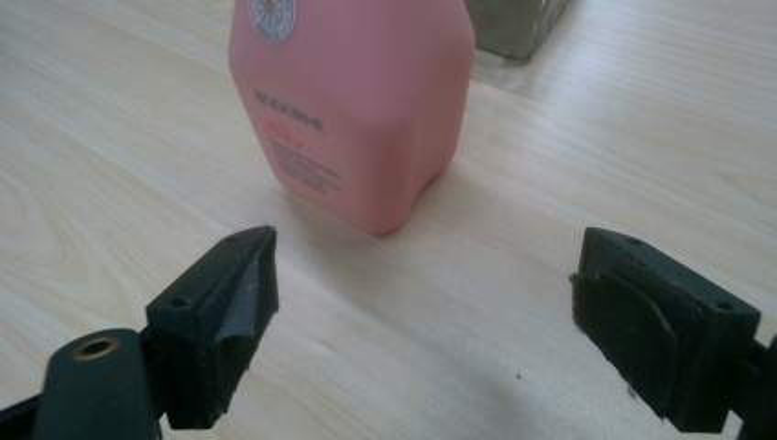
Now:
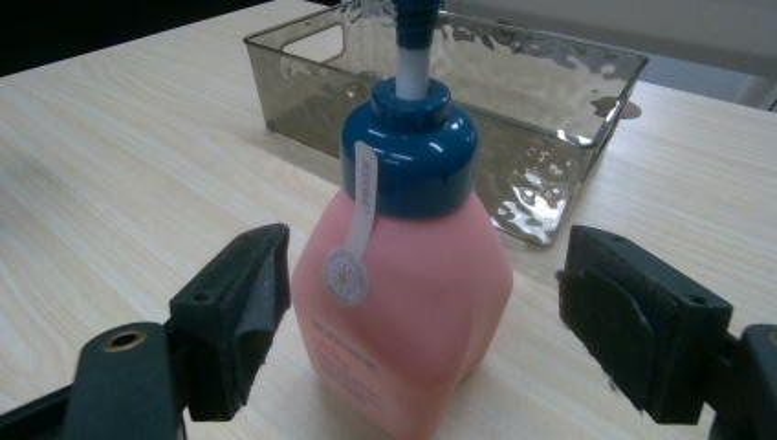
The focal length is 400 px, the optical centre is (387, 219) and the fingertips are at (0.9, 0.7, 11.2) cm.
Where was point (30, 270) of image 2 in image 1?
out of view
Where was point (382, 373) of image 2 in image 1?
[329, 128]
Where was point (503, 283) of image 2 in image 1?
[461, 35]
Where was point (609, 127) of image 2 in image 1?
out of view
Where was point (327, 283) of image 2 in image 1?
[254, 20]
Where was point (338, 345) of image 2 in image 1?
[284, 115]
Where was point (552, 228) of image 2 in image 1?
[530, 38]
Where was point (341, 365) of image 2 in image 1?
[294, 148]
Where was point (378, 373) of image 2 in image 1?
[326, 131]
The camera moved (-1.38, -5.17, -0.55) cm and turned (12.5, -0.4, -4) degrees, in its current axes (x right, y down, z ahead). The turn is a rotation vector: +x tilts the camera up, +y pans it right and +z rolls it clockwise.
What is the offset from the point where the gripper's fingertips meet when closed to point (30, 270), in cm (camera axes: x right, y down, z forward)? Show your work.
In image 1: out of view, so can't triangulate
Depth ≈ 23.8 cm
Right of the camera ≈ -21.5 cm
Down from the camera ≈ 3.0 cm
From the fingertips = (right, down, depth) - fingertips = (-21.5, 3.0, 23.8) - (0.9, 0.7, 11.2) = (-22.4, 2.3, 12.6) cm
Between the fingers? no
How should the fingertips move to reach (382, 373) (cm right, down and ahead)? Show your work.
In image 1: (329, 128)
Lens distortion: small
Corrected for the turn = (329, 128) rotated by (-12.5, 0.4, 4) degrees = (337, 213)
Shift in y = 213 - 373 = -160 px
Pixels from centre = 213 - 219 = -6 px
Depth = (focal length * move down - pixels from centre * move ahead) / shift = (400 * (-5.17) - (-6) * (-0.55)) / (-160) = (-2068 - 3.3) / (-160) = -2071.3 / (-160) = 12.9 cm
Right of the camera = (x - centre x) * depth / focal length = (382 - 387) * 12.9 / 400 = -0.2 cm
Down from the camera = (y - centre y) * depth / focal length = (373 - 219) * 12.9 / 400 = 5.0 cm
From the fingertips = (right, down, depth) - fingertips = (-0.2, 5.0, 12.9) - (0.9, 0.7, 11.2) = (-1.1, 4.3, 1.7) cm
Between the fingers? no
